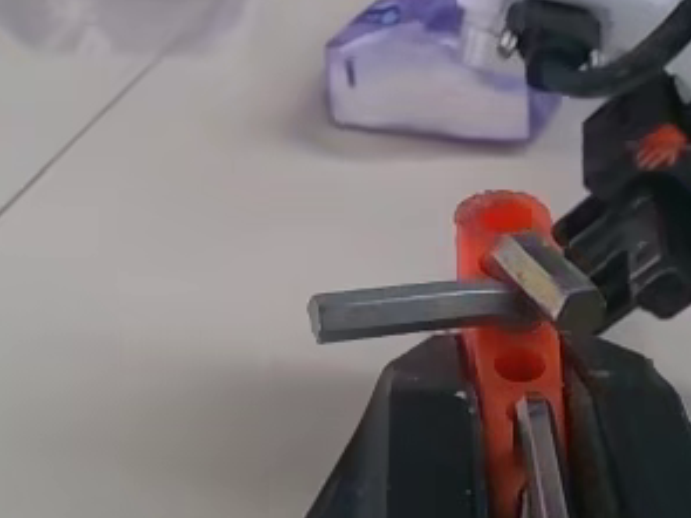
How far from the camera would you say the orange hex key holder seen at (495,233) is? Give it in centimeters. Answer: 9.0cm
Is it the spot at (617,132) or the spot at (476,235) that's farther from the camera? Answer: the spot at (617,132)
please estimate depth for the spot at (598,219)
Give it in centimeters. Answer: 21.3cm
